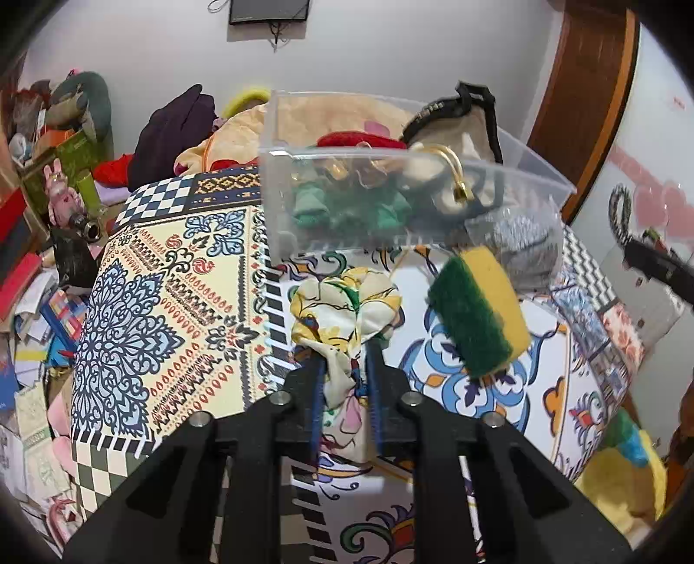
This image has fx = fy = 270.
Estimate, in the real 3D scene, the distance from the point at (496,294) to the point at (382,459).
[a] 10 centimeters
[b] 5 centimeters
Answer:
a
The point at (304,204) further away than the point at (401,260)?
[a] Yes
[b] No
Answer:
b
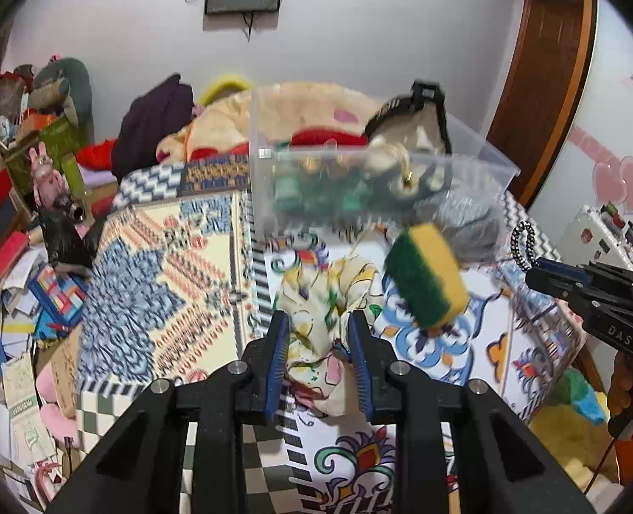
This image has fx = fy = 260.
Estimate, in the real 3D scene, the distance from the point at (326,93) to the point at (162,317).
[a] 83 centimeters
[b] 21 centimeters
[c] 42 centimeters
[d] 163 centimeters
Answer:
a
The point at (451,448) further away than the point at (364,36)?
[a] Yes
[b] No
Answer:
b
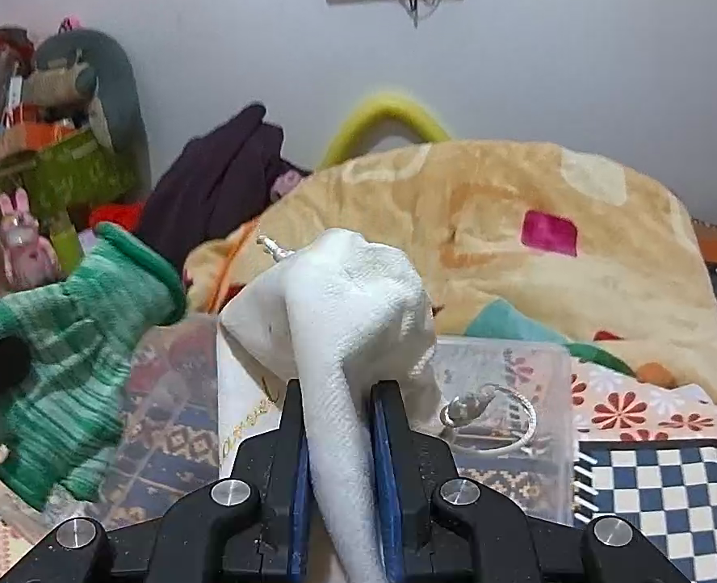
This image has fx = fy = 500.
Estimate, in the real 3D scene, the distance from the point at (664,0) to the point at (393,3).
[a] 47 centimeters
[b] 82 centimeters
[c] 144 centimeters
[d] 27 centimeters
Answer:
b
